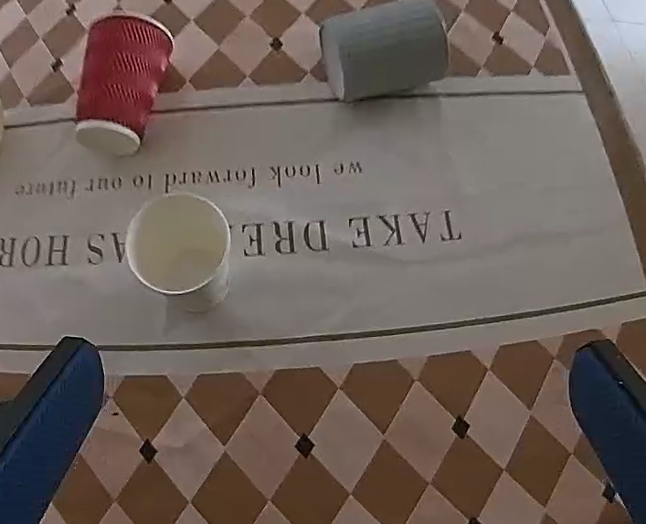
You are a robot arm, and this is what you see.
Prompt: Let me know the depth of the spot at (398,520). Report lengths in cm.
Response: 39.6 cm

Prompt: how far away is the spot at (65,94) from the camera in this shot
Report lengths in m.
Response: 0.520 m

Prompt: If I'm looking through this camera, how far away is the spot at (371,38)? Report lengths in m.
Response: 0.457 m

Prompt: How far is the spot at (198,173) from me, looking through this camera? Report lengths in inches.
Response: 19.4 in

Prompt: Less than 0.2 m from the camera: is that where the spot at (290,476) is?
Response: No

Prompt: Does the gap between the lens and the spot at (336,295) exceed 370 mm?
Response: Yes

